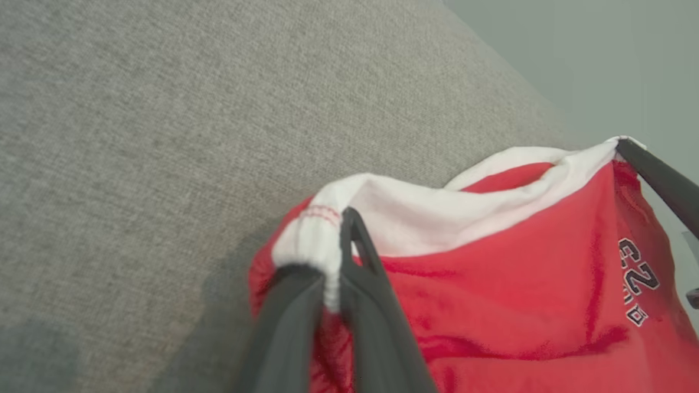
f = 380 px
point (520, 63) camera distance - 0.659m
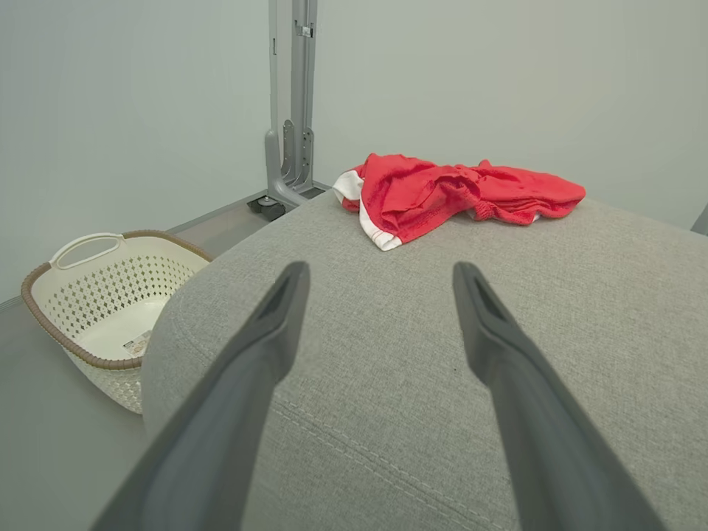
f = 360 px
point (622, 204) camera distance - 0.730m
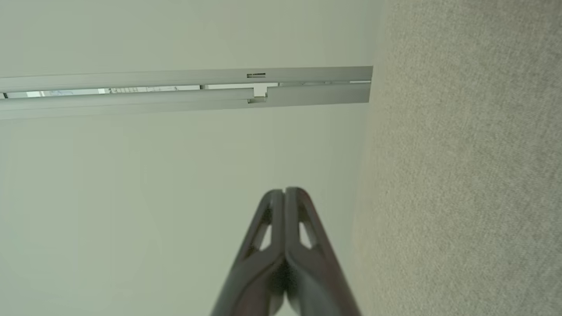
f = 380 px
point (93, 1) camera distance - 0.644m
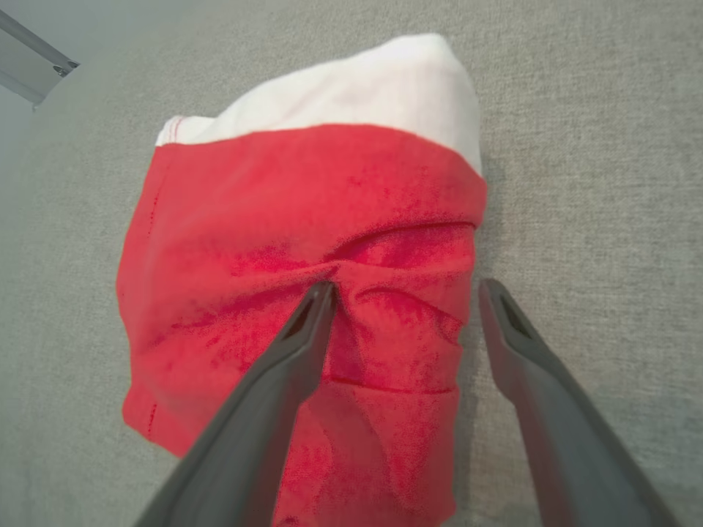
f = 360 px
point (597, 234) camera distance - 0.111m
